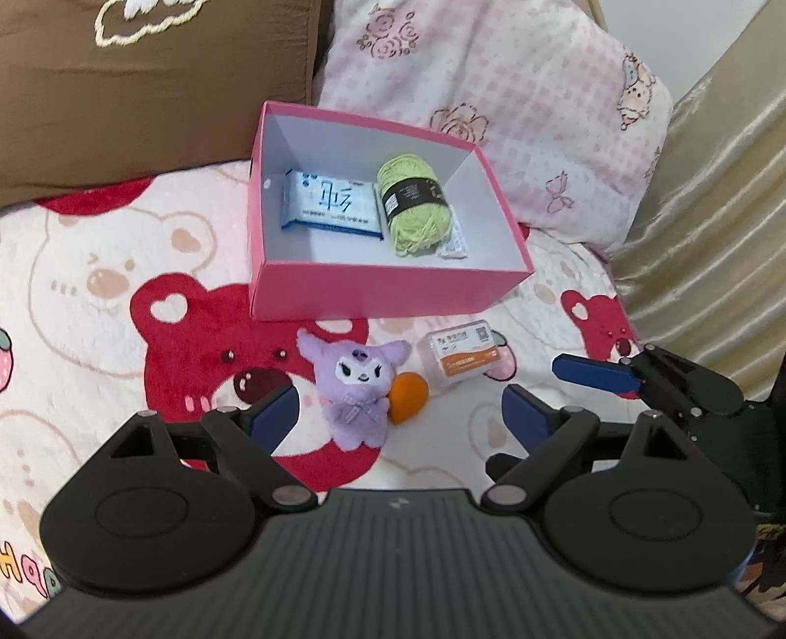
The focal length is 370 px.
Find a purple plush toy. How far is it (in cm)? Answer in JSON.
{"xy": [356, 389], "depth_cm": 35.3}
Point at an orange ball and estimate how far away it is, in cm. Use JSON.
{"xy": [408, 391], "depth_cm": 38.5}
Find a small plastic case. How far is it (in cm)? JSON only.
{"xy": [460, 354], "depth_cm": 43.3}
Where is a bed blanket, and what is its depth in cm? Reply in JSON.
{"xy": [98, 315], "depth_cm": 29.4}
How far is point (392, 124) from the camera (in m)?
0.44
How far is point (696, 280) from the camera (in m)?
0.75
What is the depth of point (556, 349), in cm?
54.6
